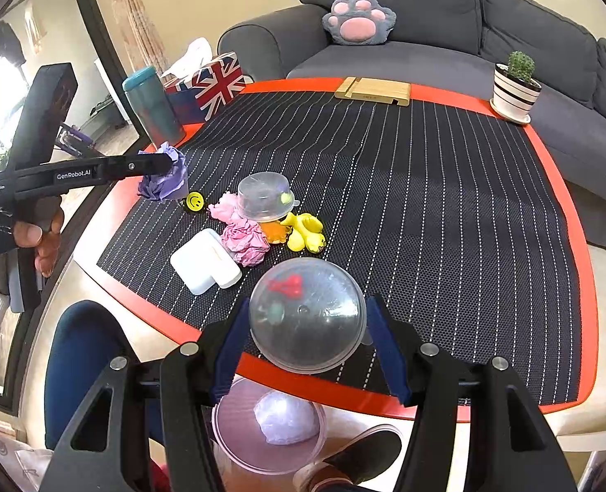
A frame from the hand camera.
Out of the point at (297,282) and the white box, which is closer in? -> the point at (297,282)
Find a pink paper ball and give the pixel. -> (246,240)
Work out whether the point at (433,130) or the yellow toy at pixel (305,229) is the more distant one. -> the point at (433,130)
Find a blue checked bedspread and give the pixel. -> can't see any blue checked bedspread
